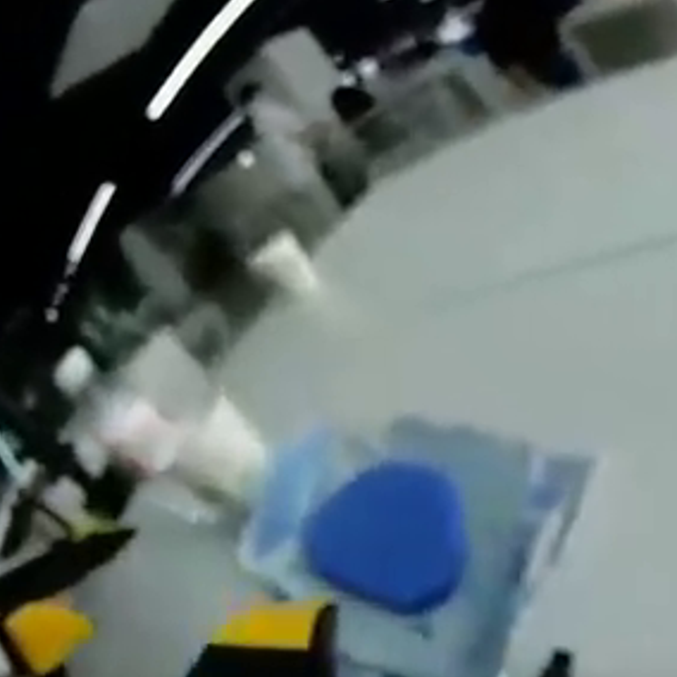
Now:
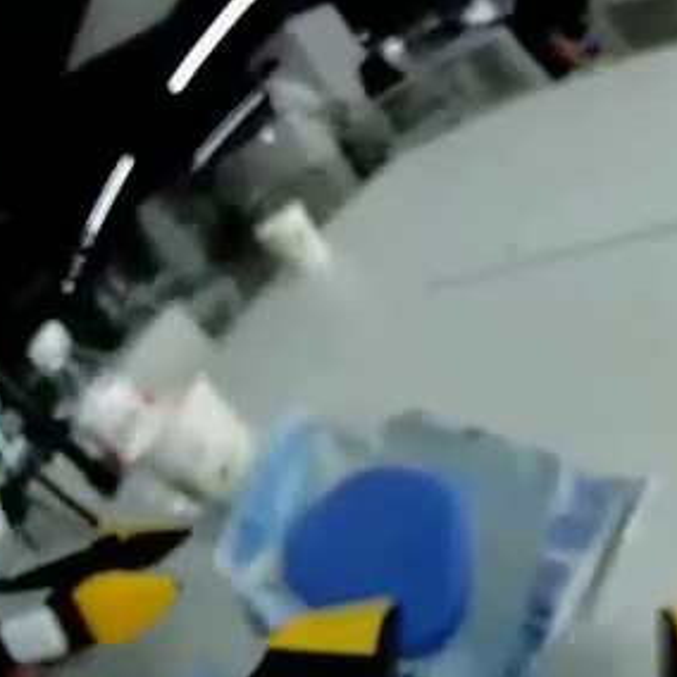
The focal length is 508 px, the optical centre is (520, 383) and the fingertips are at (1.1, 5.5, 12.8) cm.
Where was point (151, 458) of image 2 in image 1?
[176, 469]
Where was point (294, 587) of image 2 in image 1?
[316, 570]
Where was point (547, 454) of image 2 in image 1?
[526, 442]
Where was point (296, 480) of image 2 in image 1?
[312, 480]
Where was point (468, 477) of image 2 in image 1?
[461, 467]
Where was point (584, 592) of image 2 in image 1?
[552, 545]
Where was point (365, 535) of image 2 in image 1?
[377, 519]
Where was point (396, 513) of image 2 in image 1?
[401, 501]
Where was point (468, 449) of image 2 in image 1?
[462, 444]
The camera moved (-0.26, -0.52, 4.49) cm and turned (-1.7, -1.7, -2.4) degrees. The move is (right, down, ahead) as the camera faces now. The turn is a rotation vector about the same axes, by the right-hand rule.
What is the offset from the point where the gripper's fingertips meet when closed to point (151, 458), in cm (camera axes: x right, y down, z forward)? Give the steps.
In image 1: (176, 469)
Lens distortion: too large to triangulate
Depth ≈ 22.2 cm
Right of the camera ≈ -20.2 cm
Down from the camera ≈ 4.1 cm
From the fingertips = (right, down, depth) − fingertips = (-20.2, 4.1, 22.2) − (1.1, 5.5, 12.8) = (-21.3, -1.4, 9.4) cm
If I closed now, would that point be between the fingertips? no
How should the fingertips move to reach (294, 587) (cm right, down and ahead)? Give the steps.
In image 1: (316, 570)
Lens distortion: too large to triangulate
Depth ≈ 19.6 cm
Right of the camera ≈ -10.0 cm
Down from the camera ≈ 9.0 cm
From the fingertips = (right, down, depth) − fingertips = (-10.0, 9.0, 19.6) − (1.1, 5.5, 12.8) = (-11.1, 3.5, 6.8) cm
If I closed now, would that point be between the fingertips? no
